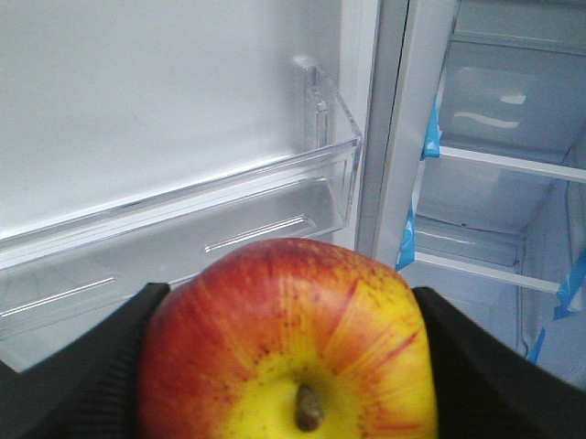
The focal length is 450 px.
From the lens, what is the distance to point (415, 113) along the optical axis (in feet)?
1.600

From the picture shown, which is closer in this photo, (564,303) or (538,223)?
(564,303)

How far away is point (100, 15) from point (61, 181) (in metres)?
0.121

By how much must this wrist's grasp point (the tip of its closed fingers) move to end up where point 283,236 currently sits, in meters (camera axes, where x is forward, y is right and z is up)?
(0.196, -0.006, 0.007)

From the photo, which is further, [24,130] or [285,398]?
[24,130]

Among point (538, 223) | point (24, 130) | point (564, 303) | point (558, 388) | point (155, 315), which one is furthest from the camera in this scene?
point (538, 223)

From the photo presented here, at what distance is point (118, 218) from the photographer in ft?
1.034

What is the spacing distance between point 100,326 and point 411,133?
1.512 feet

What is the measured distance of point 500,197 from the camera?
113.1cm

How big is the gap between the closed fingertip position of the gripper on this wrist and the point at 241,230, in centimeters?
20.9

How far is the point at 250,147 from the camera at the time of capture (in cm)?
35.6

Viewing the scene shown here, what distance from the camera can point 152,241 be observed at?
32.1 cm

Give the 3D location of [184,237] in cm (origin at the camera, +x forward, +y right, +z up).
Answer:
(32.3, -7.6, -2.4)

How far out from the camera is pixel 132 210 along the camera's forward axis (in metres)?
0.314

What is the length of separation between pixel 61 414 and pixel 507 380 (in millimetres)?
69

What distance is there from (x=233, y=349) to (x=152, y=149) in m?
0.263

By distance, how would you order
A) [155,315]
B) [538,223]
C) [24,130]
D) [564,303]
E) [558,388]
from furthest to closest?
[538,223]
[564,303]
[24,130]
[155,315]
[558,388]

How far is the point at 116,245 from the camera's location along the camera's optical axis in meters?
0.320

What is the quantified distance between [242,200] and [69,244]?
0.408 ft

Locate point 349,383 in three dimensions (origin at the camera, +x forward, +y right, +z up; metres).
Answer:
(0.088, 0.011, -0.035)

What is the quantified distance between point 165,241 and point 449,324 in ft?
0.842

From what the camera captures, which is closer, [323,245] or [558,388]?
[558,388]

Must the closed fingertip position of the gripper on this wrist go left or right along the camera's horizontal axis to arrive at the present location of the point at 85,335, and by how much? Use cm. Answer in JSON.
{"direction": "left", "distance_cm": 4.2}

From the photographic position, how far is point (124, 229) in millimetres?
328

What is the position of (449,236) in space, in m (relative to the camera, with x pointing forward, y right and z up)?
(1.202, 0.412, -0.086)

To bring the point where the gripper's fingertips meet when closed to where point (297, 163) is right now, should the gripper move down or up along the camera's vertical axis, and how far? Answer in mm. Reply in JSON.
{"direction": "up", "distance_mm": 54}

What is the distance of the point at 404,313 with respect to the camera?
96mm
